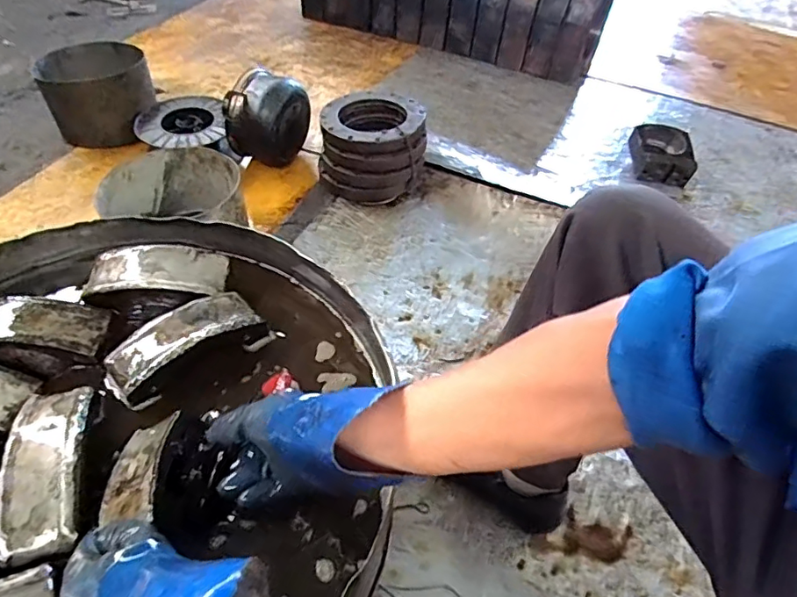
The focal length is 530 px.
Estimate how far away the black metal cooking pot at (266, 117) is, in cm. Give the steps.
Endpoints: (266, 69), (266, 165)
Real span: about 25.0 cm
Span in pixels = 165 - 69 = 96 px
Distance from the camera = focal length * real span / span in pixels = 530 * 25.0 / 96 = 138.0 cm
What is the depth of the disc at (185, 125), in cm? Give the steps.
Endpoints: (133, 125), (224, 119)
Real span: about 23.6 cm
Span in pixels = sqrt((224 - 133)^2 + (125 - 119)^2) = 91 px
Distance from the camera = focal length * real span / span in pixels = 530 * 23.6 / 91 = 137.5 cm
